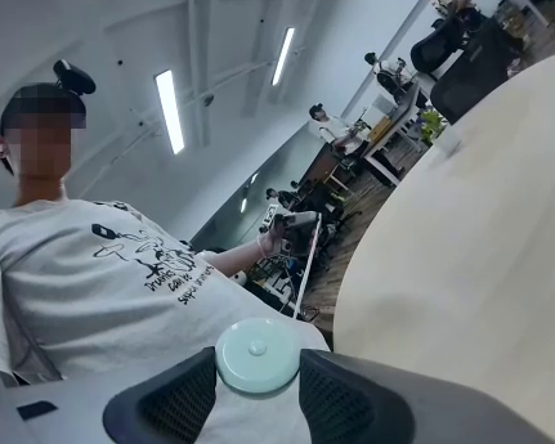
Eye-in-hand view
### 20 meters — is the point at (287, 166) closer than that to the camera? Write 1 for yes and 0 for no.
1

### What's the depth to the point at (375, 228)? Answer in a sentence.
The point at (375, 228) sits about 0.75 meters away.

### How far does the point at (340, 267) lie from the point of view of this shot? Tell me briefly.
Roughly 2.65 meters.

